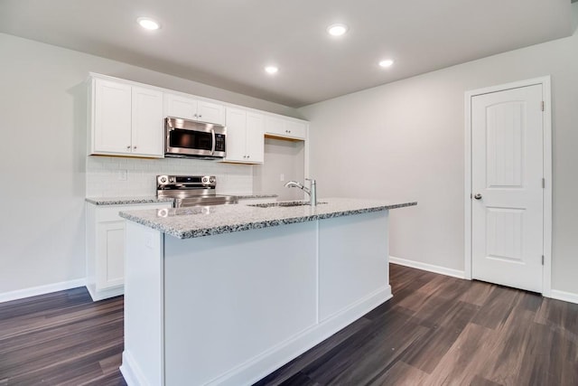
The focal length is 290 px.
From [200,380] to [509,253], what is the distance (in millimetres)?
3141

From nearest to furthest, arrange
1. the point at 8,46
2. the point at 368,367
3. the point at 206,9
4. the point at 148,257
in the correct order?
the point at 148,257, the point at 368,367, the point at 206,9, the point at 8,46

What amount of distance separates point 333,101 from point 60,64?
135 inches

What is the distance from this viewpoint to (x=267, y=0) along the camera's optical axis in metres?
2.10

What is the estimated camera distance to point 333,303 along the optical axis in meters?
2.10

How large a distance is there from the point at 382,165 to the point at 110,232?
329 cm

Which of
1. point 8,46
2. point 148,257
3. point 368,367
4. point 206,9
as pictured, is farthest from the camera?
point 8,46

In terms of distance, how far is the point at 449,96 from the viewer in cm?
330

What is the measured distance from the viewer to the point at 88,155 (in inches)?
115

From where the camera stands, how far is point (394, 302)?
8.52ft

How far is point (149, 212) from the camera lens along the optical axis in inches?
62.8

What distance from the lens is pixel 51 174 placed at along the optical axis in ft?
9.21

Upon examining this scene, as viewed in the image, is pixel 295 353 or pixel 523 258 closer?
pixel 295 353

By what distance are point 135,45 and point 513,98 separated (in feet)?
12.5

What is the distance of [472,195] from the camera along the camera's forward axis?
315 centimetres

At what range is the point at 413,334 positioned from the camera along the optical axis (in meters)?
2.06

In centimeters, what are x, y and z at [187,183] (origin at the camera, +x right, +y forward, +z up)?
(-130, 365, 13)

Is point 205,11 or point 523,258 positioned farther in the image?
point 523,258

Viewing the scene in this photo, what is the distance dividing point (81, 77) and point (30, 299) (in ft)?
7.33

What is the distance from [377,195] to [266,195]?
154cm

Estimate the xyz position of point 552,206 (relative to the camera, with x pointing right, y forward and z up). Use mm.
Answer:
(2480, 2686, -128)

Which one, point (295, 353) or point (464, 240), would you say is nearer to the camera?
point (295, 353)

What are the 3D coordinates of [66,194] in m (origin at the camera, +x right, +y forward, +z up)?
(-2.25, 2.88, -0.02)
